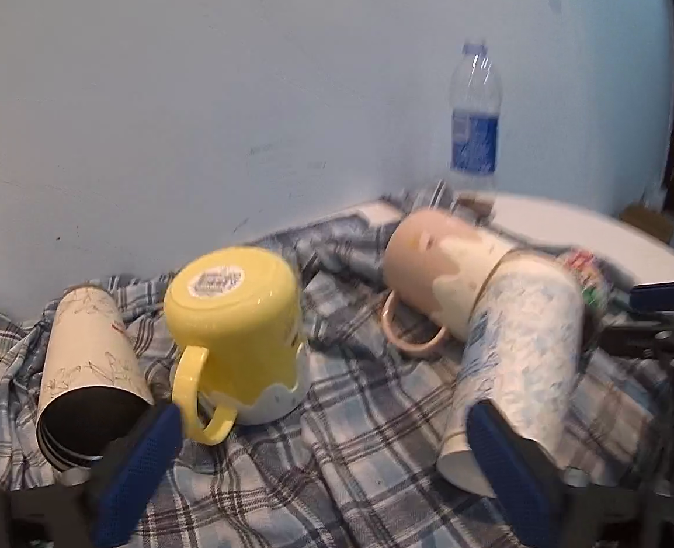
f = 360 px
Locate the yellow mug with one point. Answer: x=232, y=336
is there a paper tube here
Write 1 for yes and 0 for no. Answer: 1
Does this frame include the pink mug? Write 1 for yes and 0 for no. Answer: 1
Can you see a plaid cloth? Write 1 for yes and 0 for no. Answer: 1
